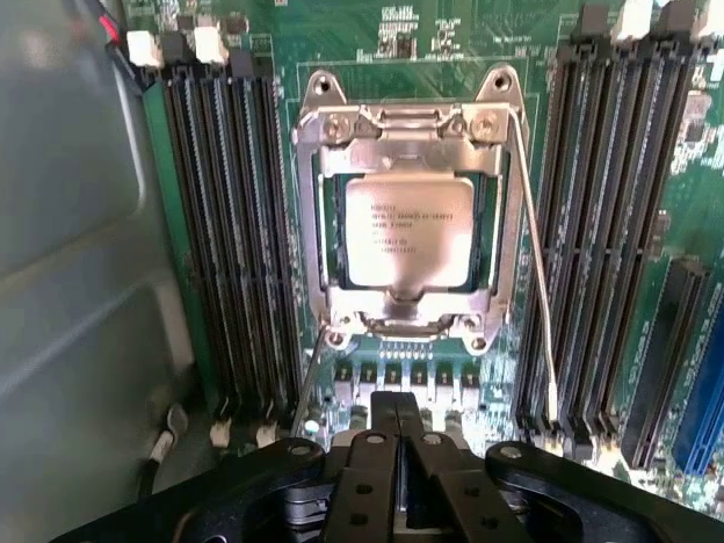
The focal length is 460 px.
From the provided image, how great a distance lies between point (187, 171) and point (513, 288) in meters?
0.124

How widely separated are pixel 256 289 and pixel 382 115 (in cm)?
8.0

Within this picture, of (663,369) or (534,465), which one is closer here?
(534,465)

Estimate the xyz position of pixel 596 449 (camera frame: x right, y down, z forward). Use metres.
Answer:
(0.091, 0.069, 0.176)

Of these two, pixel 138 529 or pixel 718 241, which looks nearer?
pixel 138 529

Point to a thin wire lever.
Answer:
(540, 276)

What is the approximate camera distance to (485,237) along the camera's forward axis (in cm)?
15.7

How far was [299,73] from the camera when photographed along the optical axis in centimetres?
14.7

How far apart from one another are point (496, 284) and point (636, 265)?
0.156 ft

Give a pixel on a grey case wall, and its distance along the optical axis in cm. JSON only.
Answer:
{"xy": [69, 260], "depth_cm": 12.8}

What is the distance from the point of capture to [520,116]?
143 mm

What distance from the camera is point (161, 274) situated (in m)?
0.176

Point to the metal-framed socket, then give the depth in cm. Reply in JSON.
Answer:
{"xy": [313, 241], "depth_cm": 16.7}

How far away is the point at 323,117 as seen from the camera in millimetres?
147

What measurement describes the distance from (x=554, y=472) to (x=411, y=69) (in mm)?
118

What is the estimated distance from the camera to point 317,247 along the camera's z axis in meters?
0.168

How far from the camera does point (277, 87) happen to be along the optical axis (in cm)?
14.9

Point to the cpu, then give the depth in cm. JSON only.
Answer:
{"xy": [407, 231], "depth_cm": 15.6}

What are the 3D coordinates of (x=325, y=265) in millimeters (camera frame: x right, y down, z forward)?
(-13, -2, 169)

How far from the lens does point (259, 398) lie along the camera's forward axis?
0.197 m

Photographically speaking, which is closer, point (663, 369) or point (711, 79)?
point (711, 79)
